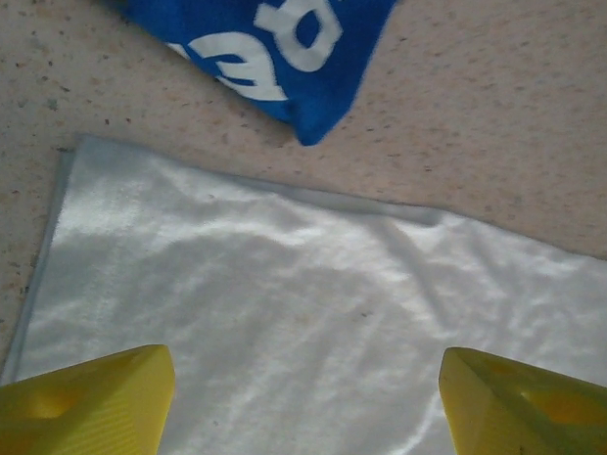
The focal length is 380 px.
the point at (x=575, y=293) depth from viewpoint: 28 cm
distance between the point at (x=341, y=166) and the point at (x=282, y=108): 5 cm
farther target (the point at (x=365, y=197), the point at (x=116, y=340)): the point at (x=365, y=197)
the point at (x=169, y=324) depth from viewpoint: 15 cm
